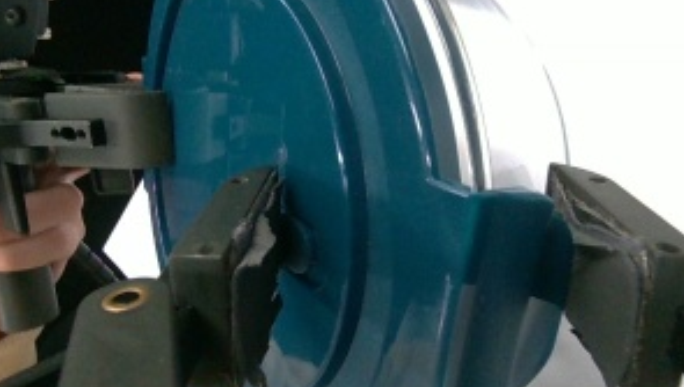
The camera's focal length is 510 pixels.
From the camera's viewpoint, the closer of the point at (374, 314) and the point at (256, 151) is the point at (374, 314).
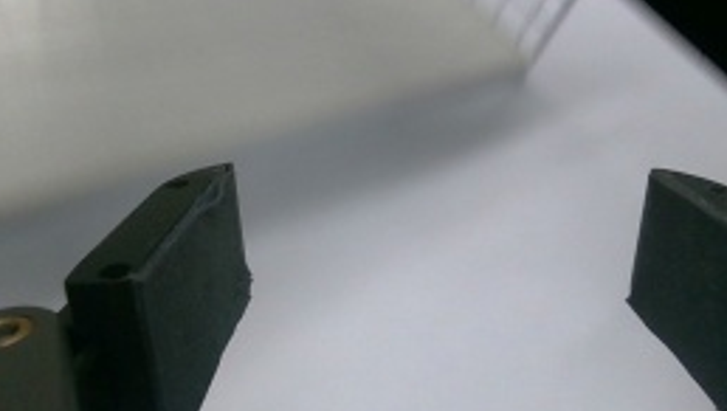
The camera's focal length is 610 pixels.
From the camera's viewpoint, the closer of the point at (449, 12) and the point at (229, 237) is the point at (229, 237).
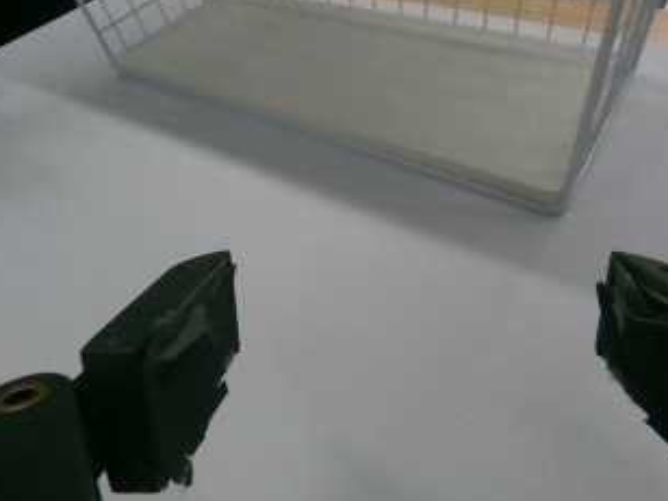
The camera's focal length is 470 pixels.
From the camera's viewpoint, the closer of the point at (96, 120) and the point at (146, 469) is the point at (146, 469).
